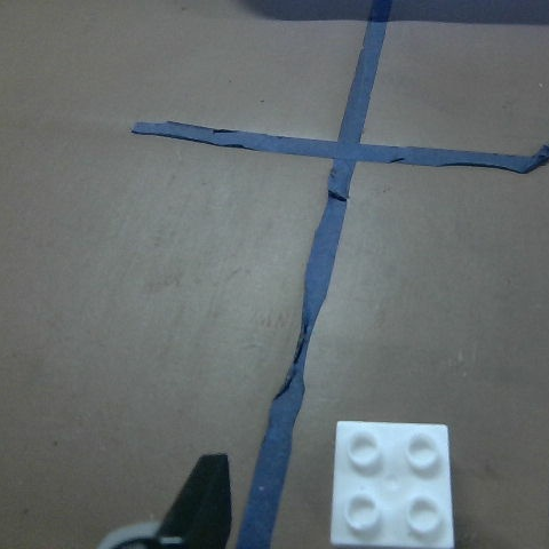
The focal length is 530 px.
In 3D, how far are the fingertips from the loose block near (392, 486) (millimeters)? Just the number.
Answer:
16
